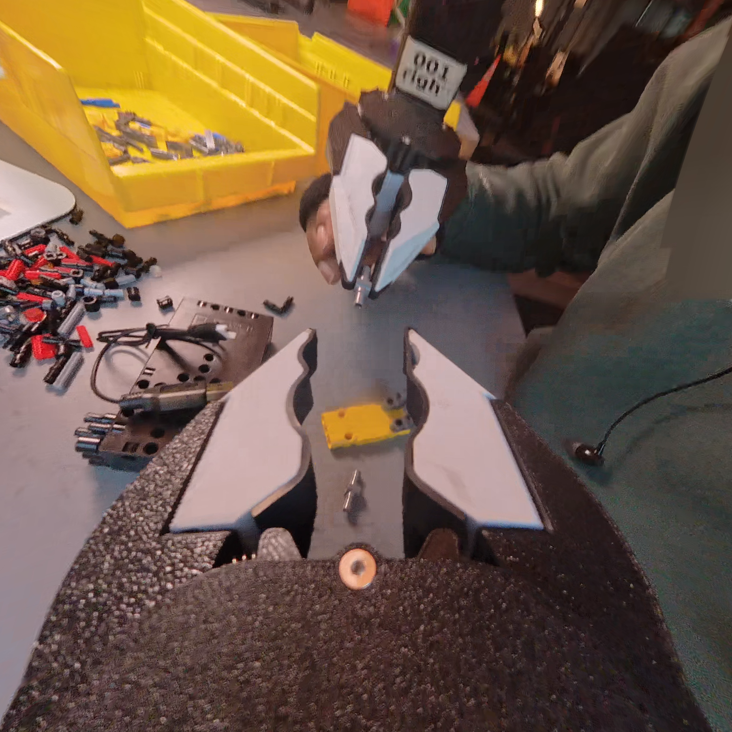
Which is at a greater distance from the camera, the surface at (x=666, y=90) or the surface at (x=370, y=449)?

surface at (x=666, y=90)

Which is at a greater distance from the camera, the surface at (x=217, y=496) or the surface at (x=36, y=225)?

surface at (x=36, y=225)

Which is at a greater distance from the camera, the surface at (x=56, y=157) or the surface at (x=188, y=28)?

surface at (x=188, y=28)

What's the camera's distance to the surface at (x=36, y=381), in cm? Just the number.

17.0

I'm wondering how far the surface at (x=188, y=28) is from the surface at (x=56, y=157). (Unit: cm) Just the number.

22.8

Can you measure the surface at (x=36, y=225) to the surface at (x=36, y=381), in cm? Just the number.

13.8

